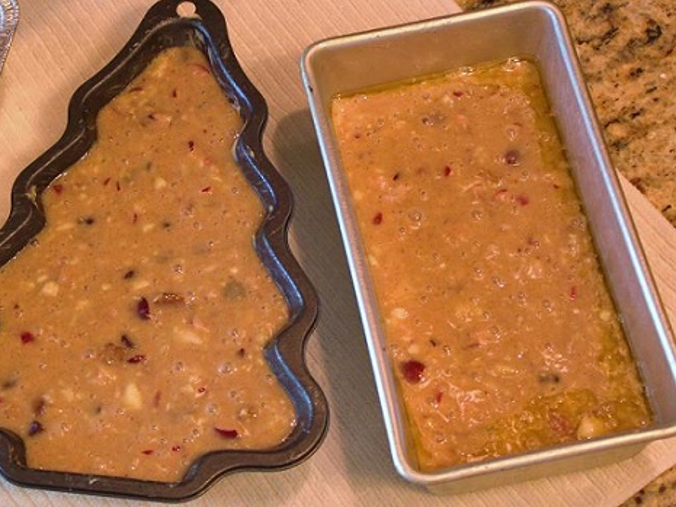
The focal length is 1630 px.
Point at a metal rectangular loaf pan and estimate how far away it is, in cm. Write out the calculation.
Location: (595, 193)
Opposite edges: (425, 23), (604, 459)
Size in the image = √((604 − 425)² + (459 − 23)²) = 471 px
True size ≈ 21.5 cm
Distance from the camera = focal length × true size / size in the image = 1630 × 21.5 / 471 = 74.4 cm
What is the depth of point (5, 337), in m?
0.75
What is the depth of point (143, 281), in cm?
75.9
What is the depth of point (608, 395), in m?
0.72
